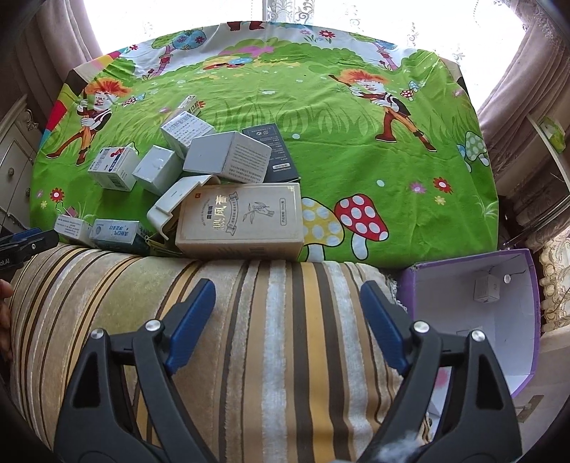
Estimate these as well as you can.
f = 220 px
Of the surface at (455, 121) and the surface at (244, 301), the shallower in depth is the surface at (244, 301).
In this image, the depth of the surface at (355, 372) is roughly 9.4 centimeters.
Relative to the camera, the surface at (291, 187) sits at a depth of 17.2 centimeters.
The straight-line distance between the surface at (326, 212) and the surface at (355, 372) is 15.6 centimeters.
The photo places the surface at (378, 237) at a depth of 21.2 centimeters.
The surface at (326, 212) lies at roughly 22.0 centimeters from the camera.
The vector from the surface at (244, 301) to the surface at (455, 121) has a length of 43.1 centimeters.
